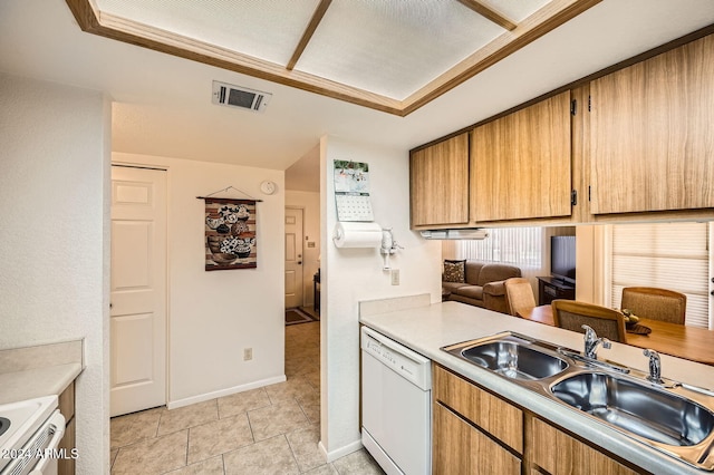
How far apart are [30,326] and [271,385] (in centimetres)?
203

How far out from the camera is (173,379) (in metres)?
2.51

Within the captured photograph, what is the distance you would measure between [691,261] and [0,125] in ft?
16.9

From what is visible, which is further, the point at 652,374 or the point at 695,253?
the point at 695,253

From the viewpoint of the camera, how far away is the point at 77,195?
4.28 ft

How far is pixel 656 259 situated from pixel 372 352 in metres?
3.39

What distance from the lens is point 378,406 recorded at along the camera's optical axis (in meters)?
1.77

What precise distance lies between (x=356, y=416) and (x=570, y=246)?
4.29 metres

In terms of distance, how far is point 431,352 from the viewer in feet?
4.60

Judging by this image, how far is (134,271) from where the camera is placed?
2410 mm

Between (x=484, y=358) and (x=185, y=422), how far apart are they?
2311mm

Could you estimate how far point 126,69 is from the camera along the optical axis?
3.93ft

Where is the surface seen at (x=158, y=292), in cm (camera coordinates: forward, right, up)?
(249, -169, -47)

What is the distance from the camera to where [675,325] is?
226 cm

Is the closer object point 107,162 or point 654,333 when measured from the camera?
point 107,162

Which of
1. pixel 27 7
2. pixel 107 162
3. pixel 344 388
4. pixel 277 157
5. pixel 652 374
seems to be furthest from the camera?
pixel 277 157

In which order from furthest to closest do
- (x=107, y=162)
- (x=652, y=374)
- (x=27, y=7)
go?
1. (x=107, y=162)
2. (x=652, y=374)
3. (x=27, y=7)

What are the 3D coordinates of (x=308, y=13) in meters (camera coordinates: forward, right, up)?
(1.00, -0.17, 0.77)

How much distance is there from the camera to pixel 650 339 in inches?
75.5

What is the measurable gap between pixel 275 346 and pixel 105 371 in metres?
1.66

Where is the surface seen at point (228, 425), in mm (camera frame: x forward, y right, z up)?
(2246, -995, -1451)

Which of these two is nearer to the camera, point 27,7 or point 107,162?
point 27,7

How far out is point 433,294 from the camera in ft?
7.84
